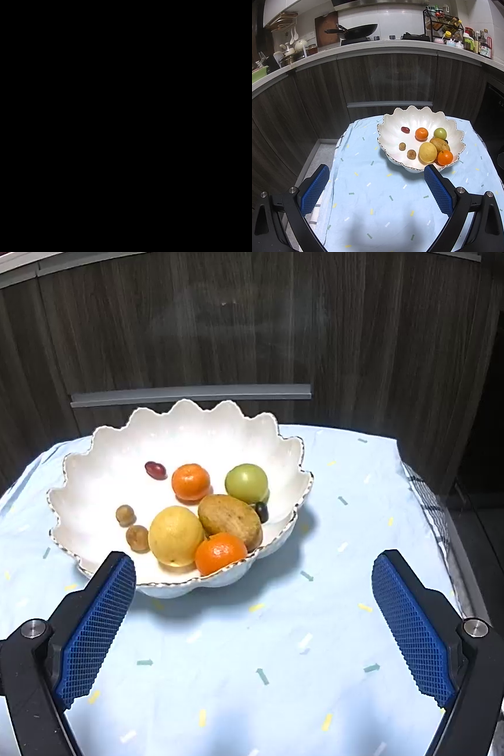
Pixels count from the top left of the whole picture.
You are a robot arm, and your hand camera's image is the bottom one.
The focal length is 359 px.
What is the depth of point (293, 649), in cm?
27.2
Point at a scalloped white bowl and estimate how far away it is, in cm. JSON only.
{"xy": [85, 464], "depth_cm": 40.7}
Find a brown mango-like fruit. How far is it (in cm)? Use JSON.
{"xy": [230, 519], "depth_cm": 34.8}
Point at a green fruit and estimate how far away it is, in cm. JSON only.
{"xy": [246, 482], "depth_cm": 37.9}
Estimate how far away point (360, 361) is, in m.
0.71
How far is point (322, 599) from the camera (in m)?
0.31
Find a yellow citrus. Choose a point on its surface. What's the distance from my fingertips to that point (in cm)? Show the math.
Where the fingertips would meet: at (256, 555), depth ≈ 12.9 cm
Yellow citrus: at (175, 535), depth ≈ 31.6 cm
Ahead = object depth − fingertip depth = 31.6 − 12.9 = 18.7 cm
Right of the fingertips ≈ -7.1 cm
Down from the fingertips ≈ 3.5 cm
Straight-line distance = √(ahead² + right² + down²) = √(18.7² + (-7.1)² + 3.5²) = 20.3 cm
